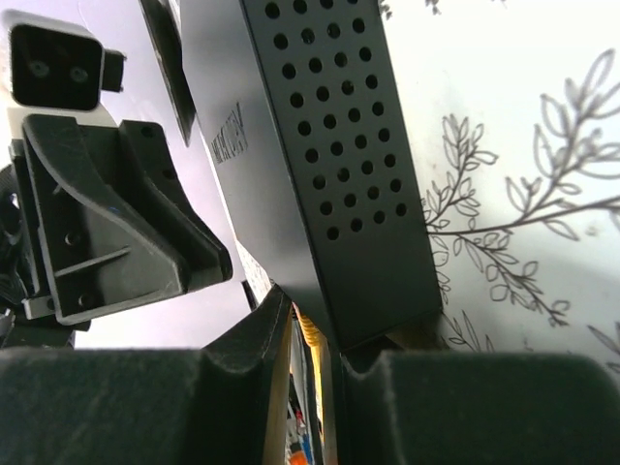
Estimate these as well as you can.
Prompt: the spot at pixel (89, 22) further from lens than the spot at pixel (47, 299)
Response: Yes.

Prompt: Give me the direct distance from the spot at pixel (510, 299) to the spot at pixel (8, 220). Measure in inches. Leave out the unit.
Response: 10.8

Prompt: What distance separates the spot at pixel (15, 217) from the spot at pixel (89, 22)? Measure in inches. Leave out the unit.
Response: 19.2

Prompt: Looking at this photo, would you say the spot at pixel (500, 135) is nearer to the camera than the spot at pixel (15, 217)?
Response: Yes.

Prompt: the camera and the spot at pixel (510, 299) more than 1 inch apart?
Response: Yes.

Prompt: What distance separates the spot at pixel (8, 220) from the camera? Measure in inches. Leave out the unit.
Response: 9.0

